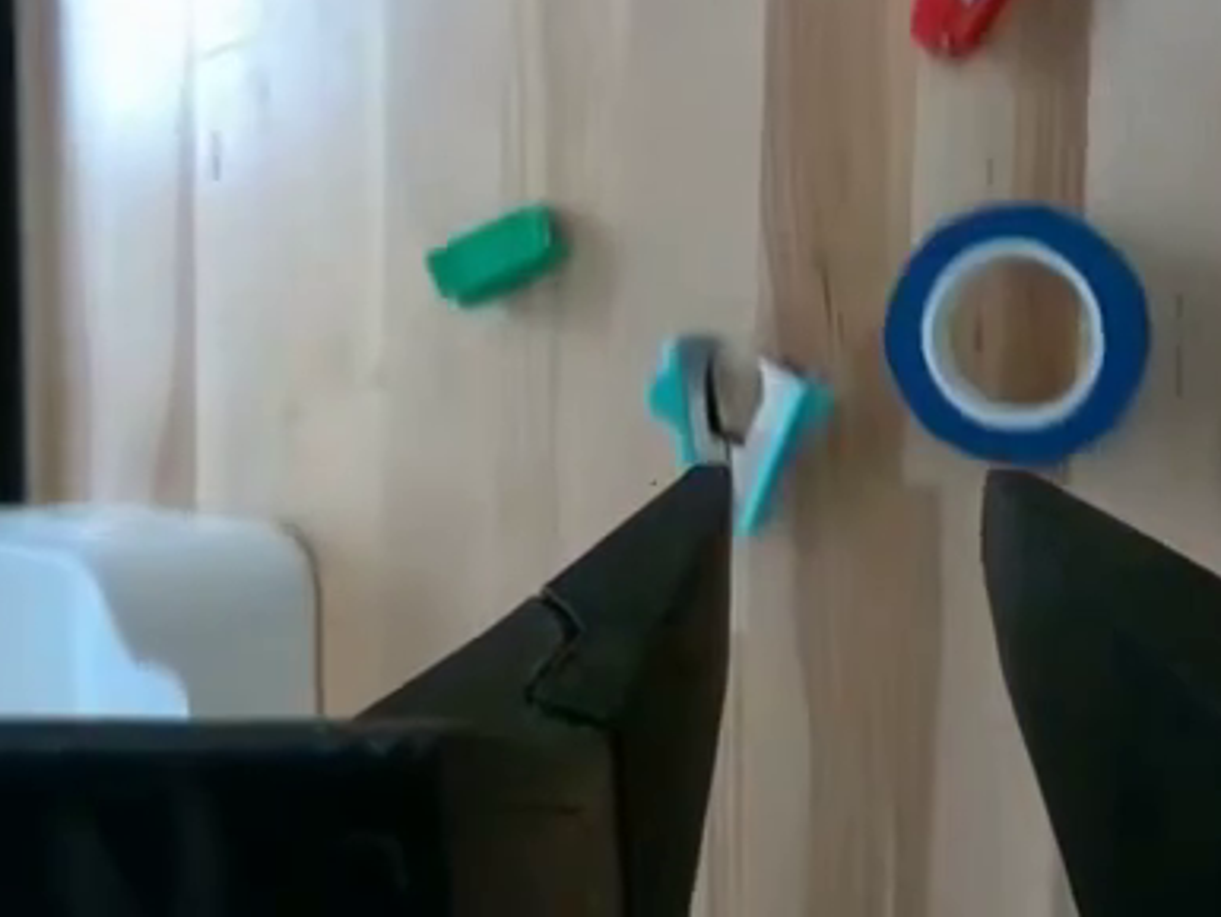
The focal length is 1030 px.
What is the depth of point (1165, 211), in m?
0.25
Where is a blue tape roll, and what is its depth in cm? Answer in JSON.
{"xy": [1029, 436], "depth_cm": 24.4}
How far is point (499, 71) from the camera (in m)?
0.32
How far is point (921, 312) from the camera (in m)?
0.25
